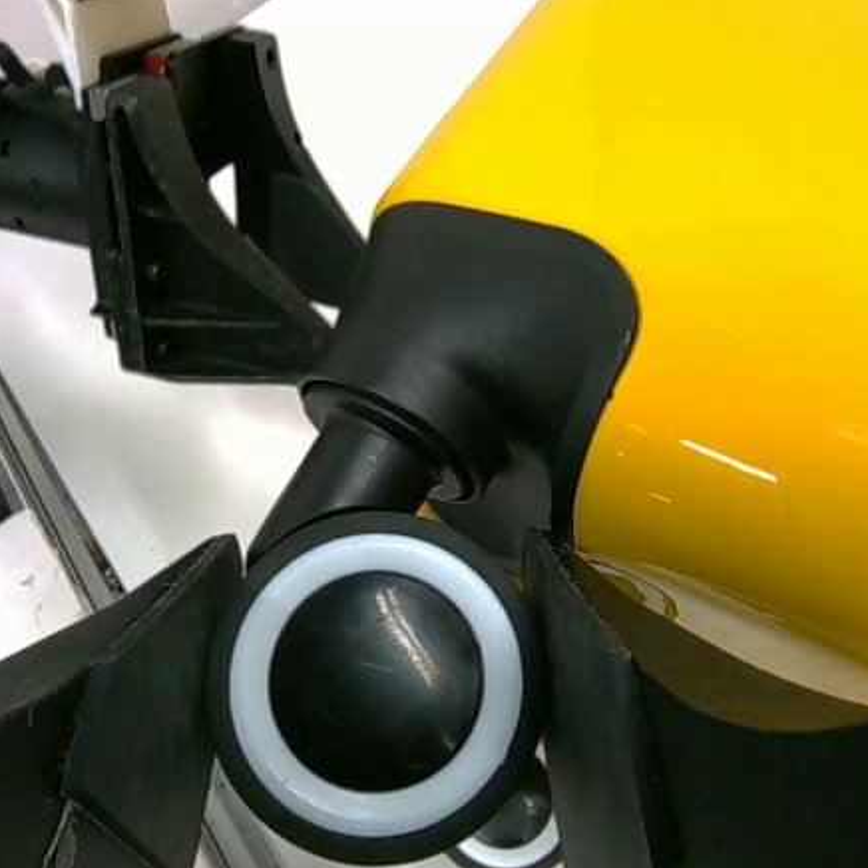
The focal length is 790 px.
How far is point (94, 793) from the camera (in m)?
0.077
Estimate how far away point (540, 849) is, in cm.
28.0
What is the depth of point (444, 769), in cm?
11.3
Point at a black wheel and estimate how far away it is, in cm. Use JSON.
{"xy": [375, 683], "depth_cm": 11.7}
